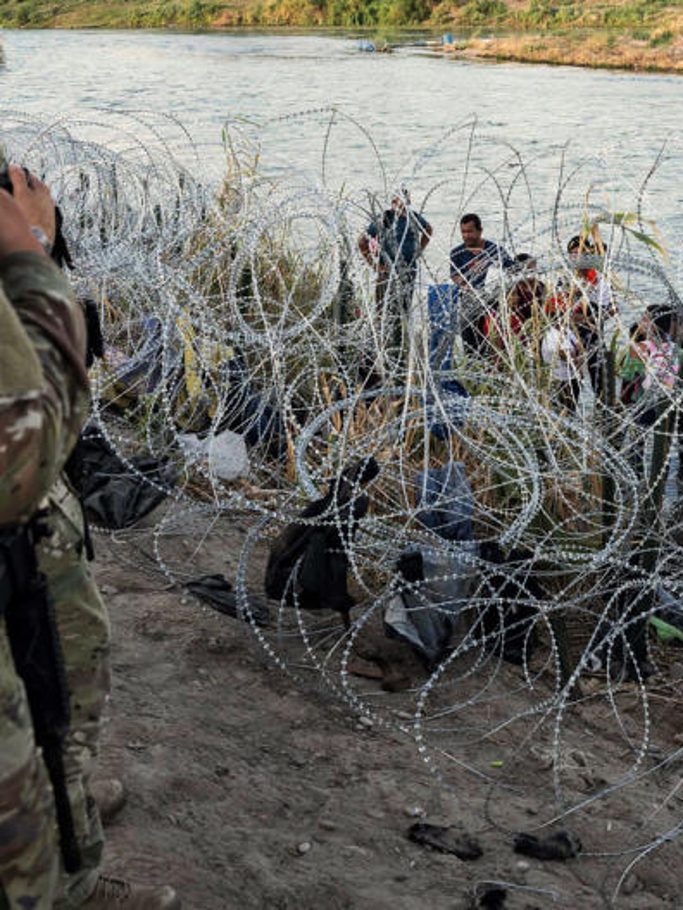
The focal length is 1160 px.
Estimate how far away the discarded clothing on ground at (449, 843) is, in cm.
280.7
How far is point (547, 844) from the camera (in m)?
2.833
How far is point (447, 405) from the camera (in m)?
4.418
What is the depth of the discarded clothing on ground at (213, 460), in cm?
472.7
